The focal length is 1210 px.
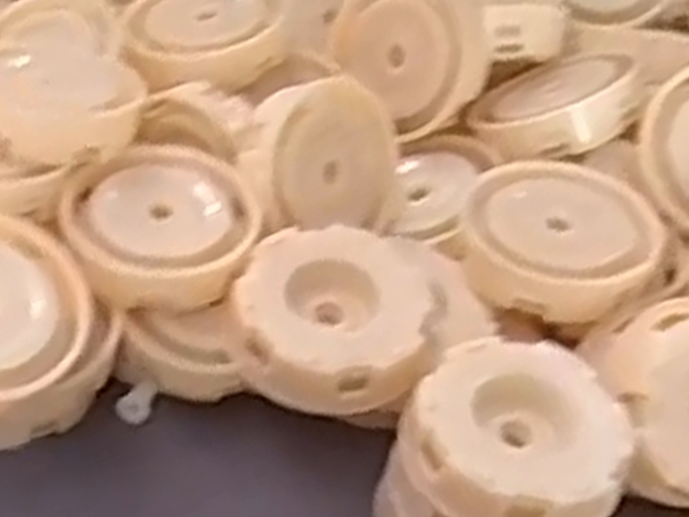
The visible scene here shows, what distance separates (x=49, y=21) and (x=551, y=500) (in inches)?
10.72

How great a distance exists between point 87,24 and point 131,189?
98 mm

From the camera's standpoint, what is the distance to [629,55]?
51.3cm

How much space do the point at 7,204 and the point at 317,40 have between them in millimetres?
181

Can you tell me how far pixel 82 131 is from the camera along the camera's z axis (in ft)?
1.376

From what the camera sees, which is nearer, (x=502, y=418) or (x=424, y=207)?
(x=502, y=418)

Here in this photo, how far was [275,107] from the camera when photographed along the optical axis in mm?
437

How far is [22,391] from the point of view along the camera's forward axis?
362 millimetres

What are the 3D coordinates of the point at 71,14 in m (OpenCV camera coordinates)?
(-0.110, -0.099, 0.486)

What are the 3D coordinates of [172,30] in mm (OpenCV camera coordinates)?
(-70, -92, 492)

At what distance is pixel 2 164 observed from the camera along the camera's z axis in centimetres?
40.6

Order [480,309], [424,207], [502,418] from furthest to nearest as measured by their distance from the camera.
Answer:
[424,207] > [480,309] > [502,418]

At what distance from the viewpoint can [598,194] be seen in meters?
0.448

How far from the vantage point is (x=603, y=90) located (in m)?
0.495

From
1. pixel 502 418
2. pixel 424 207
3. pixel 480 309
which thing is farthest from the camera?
pixel 424 207

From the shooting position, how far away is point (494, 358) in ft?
1.294

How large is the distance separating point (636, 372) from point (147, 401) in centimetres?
16.2

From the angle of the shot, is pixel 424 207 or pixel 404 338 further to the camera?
pixel 424 207

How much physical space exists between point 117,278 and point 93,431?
0.192 ft

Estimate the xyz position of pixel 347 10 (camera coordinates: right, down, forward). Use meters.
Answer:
(0.000, -0.104, 0.521)

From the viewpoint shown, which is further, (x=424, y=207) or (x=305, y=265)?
(x=424, y=207)

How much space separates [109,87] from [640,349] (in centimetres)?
20.2

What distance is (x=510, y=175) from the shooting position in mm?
454
